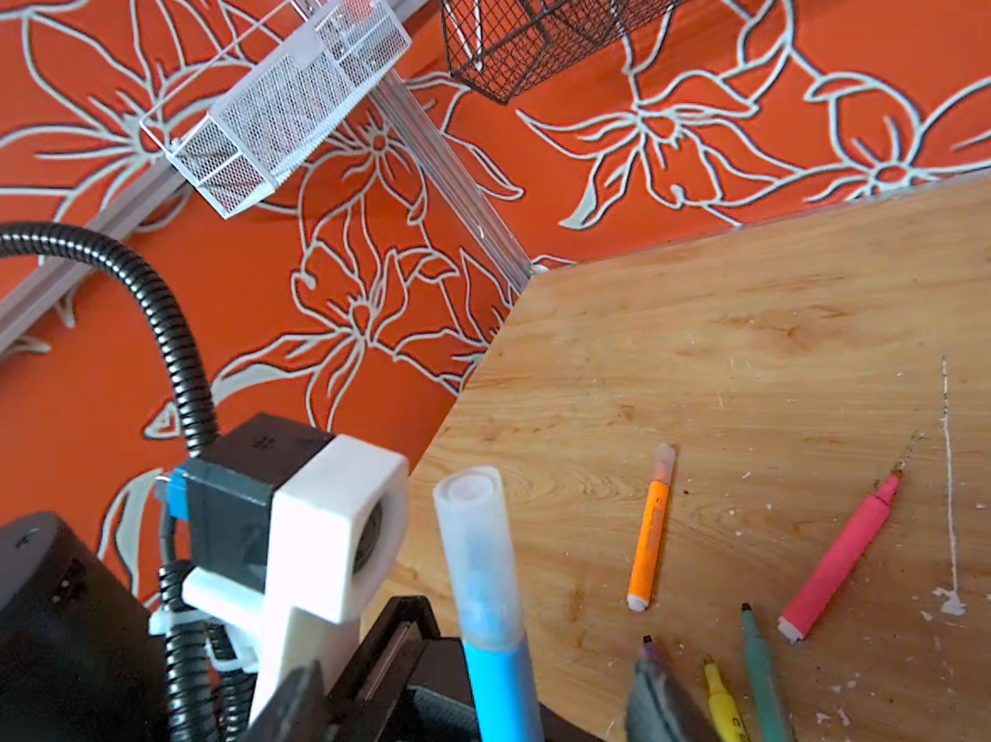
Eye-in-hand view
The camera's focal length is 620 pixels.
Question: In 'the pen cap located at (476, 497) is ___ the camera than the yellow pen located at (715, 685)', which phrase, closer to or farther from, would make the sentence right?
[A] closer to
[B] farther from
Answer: [A]

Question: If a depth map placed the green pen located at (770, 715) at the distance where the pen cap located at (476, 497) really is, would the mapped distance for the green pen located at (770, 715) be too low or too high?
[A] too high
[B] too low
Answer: [B]

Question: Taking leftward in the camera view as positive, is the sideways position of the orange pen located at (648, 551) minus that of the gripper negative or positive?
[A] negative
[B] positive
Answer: [A]

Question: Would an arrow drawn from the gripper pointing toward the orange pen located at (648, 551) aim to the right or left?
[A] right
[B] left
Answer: [A]

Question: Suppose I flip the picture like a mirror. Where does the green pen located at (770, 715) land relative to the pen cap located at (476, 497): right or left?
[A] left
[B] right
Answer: [A]

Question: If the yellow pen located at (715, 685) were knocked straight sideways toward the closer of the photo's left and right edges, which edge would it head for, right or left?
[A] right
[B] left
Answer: [A]

